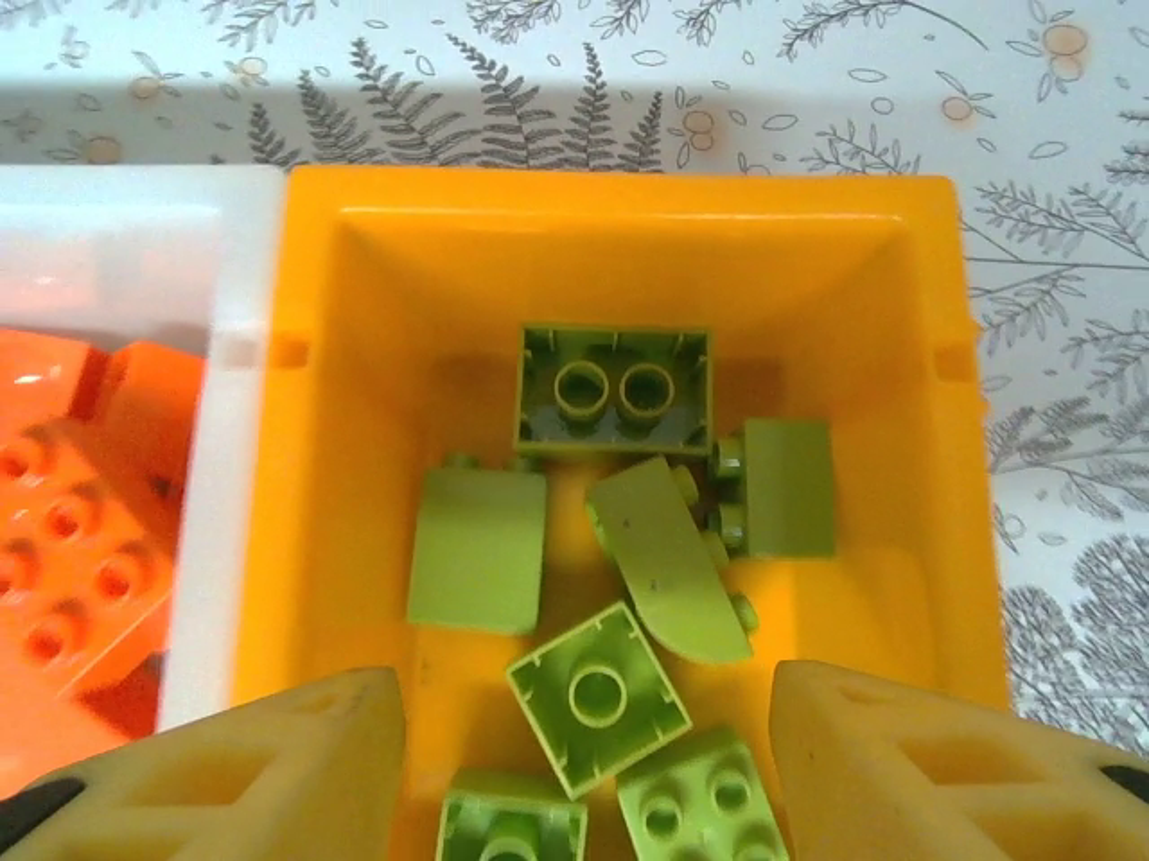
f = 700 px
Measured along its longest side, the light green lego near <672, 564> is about 1.8 inches.
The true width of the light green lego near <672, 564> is 0.9 inches.
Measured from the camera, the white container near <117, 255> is 5.4 inches away.
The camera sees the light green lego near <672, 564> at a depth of 6.0 inches.
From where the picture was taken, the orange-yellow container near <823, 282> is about 5.7 inches away.
